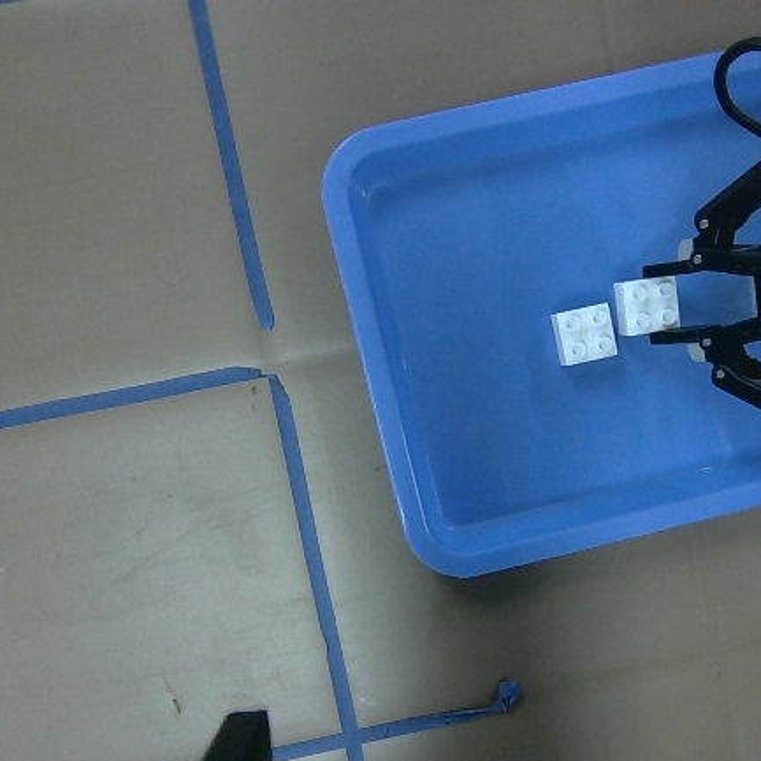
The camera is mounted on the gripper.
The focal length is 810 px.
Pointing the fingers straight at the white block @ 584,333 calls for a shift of 6.1 centimeters right and 7.8 centimeters up.
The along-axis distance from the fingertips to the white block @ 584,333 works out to 33.8 centimeters.
